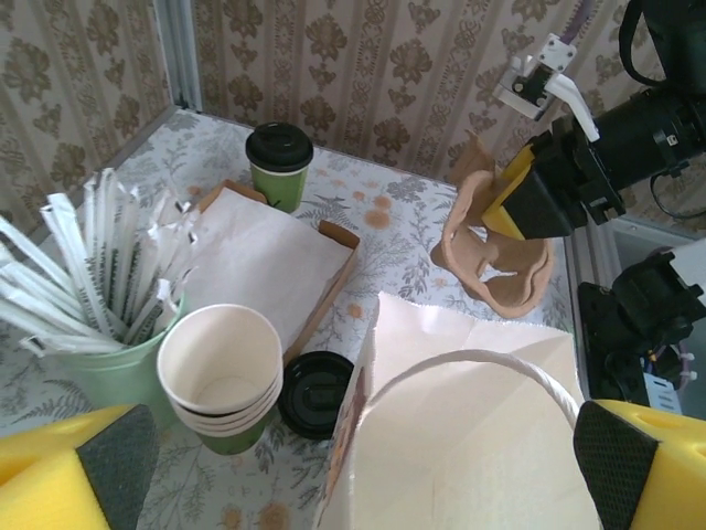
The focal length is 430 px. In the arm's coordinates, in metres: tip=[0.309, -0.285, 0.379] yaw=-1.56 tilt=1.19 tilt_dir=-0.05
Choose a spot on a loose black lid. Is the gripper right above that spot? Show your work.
Loose black lid: at (320, 392)
Where the gripper would land: below the image
Gap right in the image ≈ 0.006 m
Gap up in the image ≈ 0.168 m
Image right, in the arm's axes = (cos(yaw), sin(yaw)) = (cos(-1.56), sin(-1.56)) = (0.011, -1.000)
Image up, in the arm's axes = (-sin(yaw), cos(yaw)) = (1.000, 0.011)
Move = gap right × image right + gap up × image up = 0.006 × (0.011, -1.000) + 0.168 × (1.000, 0.011) = (0.168, -0.004) m
Goal = tip + move = (0.309, -0.285) + (0.168, -0.004) = (0.477, -0.289) m
Length of the move = √(0.168² + (-0.004)²) = 0.168 m
Lined up (within 0.02 m)? 0.168 ≥ 0.02, so no
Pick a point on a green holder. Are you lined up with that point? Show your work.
Green holder: at (117, 375)
Where the gripper would land: below the image
Gap right in the image ≈ -0.154 m
Gap up in the image ≈ 0.119 m
Image right, in the arm's axes = (cos(yaw), sin(yaw)) = (cos(-1.56), sin(-1.56)) = (0.011, -1.000)
Image up, in the arm's axes = (-sin(yaw), cos(yaw)) = (1.000, 0.011)
Move = gap right × image right + gap up × image up = -0.154 × (0.011, -1.000) + 0.119 × (1.000, 0.011) = (0.117, 0.155) m
Goal = tip + move = (0.309, -0.285) + (0.117, 0.155) = (0.426, -0.130) m
Length of the move = √(0.117² + 0.155²) = 0.194 m
Lined up (within 0.02 m)? 0.194 ≥ 0.02, so no
